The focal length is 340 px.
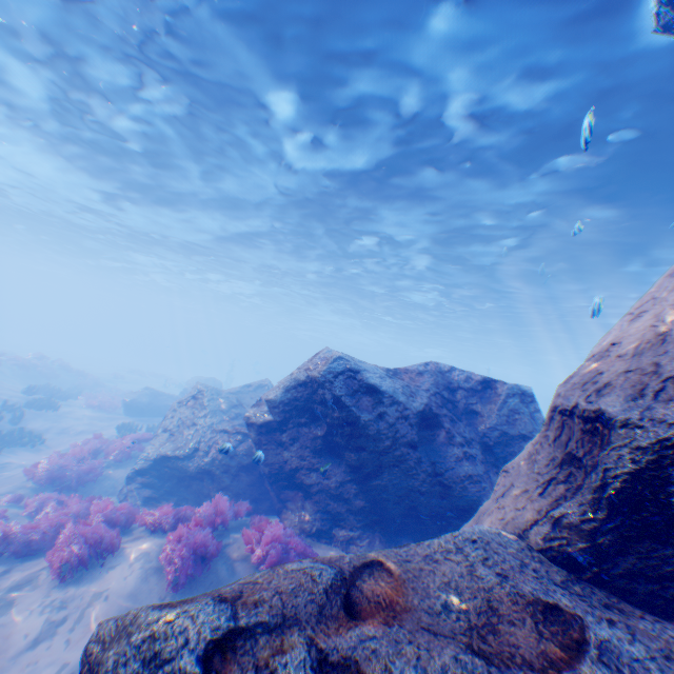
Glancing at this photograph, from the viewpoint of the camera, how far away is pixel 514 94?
28.2 ft

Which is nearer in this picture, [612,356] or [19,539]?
[612,356]

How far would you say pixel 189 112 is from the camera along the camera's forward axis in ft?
38.8

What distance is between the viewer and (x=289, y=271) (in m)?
28.7

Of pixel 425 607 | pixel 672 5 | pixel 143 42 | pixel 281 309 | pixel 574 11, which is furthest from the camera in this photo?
pixel 281 309

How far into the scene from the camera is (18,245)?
4362 cm

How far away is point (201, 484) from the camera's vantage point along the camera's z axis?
31.0ft

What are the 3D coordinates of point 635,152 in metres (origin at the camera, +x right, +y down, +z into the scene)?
(8.45, -5.23, 9.54)

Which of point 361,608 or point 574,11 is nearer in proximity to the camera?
point 361,608

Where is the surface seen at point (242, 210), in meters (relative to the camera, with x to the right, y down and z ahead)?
(-5.24, -7.06, 18.75)

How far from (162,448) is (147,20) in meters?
11.7

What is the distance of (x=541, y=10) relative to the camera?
6.72m

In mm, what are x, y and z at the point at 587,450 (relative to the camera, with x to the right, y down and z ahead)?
(2483, 1124, 3346)

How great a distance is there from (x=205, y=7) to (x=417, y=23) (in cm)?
507

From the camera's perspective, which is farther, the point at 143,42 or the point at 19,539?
the point at 143,42

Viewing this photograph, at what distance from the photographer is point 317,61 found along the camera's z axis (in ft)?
29.1

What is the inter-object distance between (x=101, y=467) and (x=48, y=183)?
1970 cm

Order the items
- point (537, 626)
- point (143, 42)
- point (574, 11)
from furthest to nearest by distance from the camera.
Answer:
point (143, 42) → point (574, 11) → point (537, 626)

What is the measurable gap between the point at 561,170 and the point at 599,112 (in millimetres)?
2301

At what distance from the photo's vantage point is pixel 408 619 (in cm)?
278

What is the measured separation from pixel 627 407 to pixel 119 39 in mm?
14109

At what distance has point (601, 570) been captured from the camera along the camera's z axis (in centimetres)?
288

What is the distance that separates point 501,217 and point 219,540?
14.9m
